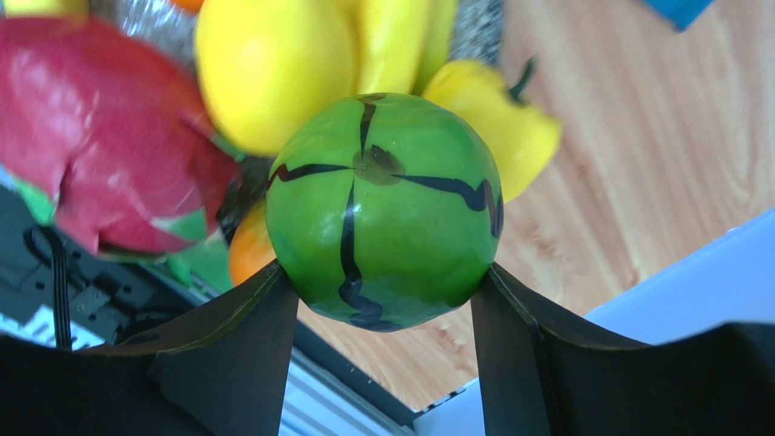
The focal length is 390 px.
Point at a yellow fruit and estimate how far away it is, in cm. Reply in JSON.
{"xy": [273, 44], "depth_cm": 14.0}
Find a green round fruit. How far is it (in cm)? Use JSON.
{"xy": [385, 200], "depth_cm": 9.9}
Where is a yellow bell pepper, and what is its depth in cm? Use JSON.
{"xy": [469, 89], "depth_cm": 17.7}
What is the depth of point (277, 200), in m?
0.11
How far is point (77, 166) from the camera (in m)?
0.15
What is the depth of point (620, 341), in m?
0.07
